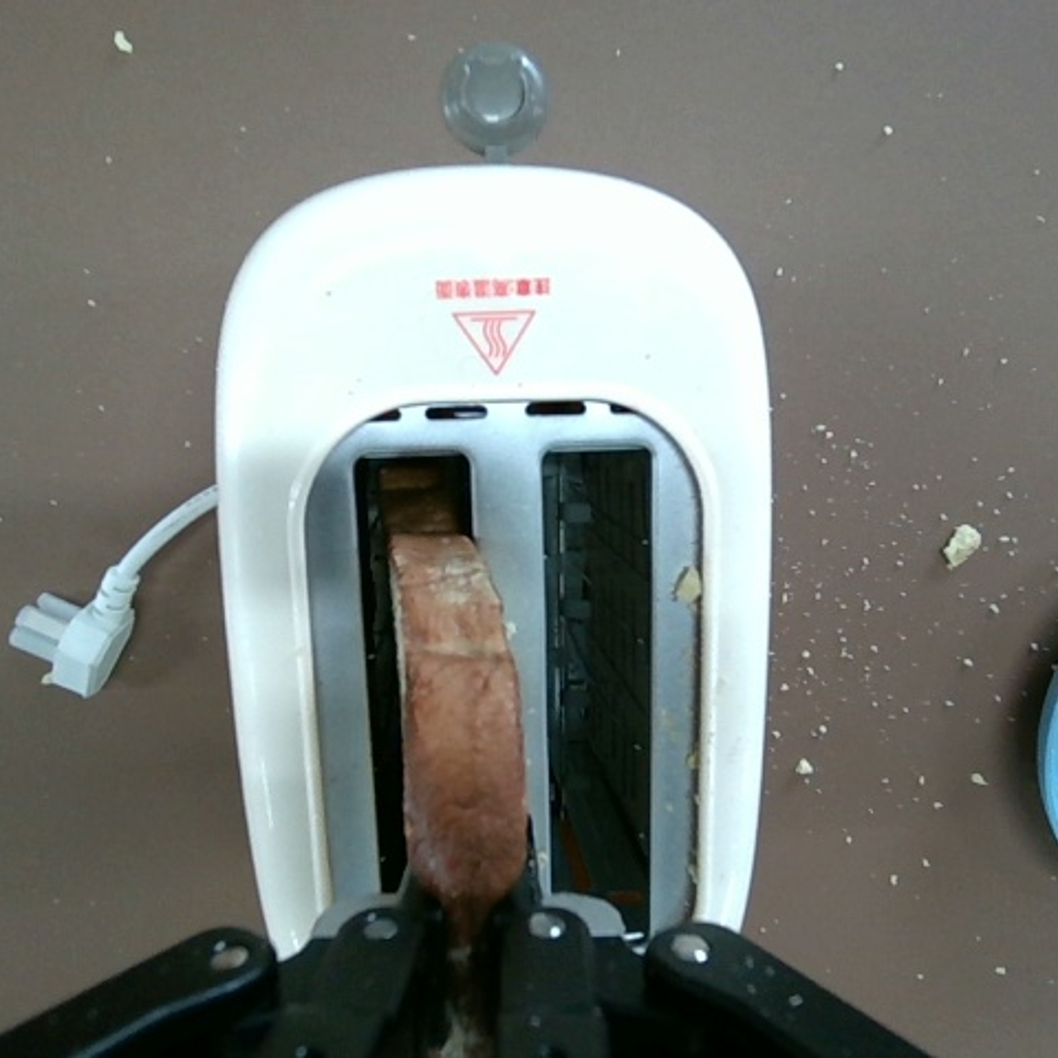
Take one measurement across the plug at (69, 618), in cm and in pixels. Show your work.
True span ≈ 3.8 cm
Edge pixels: (36, 602), (123, 645)
Span in pixels = √((123 − 36)² + (645 − 602)²) = 97 px
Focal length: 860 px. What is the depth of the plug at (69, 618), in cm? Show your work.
Depth = focal length × true span ÷ span in pixels = 860 × 3.8 ÷ 97 = 33.7 cm
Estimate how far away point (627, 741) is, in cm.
21.4
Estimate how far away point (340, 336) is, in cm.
17.5
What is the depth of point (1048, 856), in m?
0.419
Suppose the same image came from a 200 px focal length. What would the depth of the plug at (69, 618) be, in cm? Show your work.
Depth = focal length × true span ÷ span in pixels = 200 × 3.8 ÷ 97 = 7.8 cm
